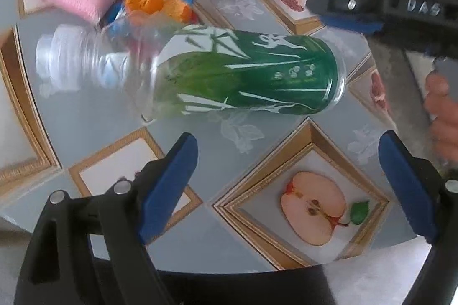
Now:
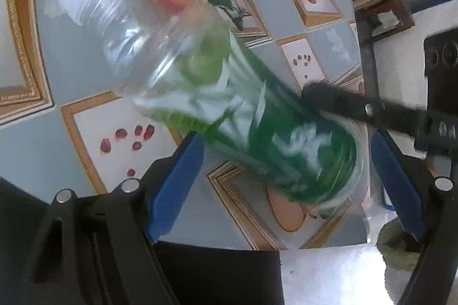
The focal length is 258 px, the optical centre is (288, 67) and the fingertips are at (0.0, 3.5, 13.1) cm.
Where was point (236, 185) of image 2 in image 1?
[246, 210]
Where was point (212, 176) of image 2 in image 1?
[218, 205]
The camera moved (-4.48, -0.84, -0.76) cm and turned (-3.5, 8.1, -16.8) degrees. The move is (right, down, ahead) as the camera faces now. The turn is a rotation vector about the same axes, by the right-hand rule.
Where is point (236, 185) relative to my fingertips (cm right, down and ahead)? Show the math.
In image 1: (246, 210)
Lens distortion: too large to triangulate
Depth by eye ≈ 17.5 cm
Right of the camera ≈ -3.9 cm
Down from the camera ≈ 8.8 cm
From the fingertips = (right, down, depth) − fingertips = (-3.9, 8.8, 17.5) − (0.0, 3.5, 13.1) = (-3.9, 5.3, 4.4) cm
Between the fingers? no
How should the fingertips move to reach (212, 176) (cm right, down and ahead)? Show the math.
In image 1: (218, 205)
Lens distortion: too large to triangulate
Depth by eye ≈ 16.3 cm
Right of the camera ≈ -5.4 cm
Down from the camera ≈ 7.6 cm
From the fingertips = (right, down, depth) − fingertips = (-5.4, 7.6, 16.3) − (0.0, 3.5, 13.1) = (-5.4, 4.1, 3.2) cm
Between the fingers? no
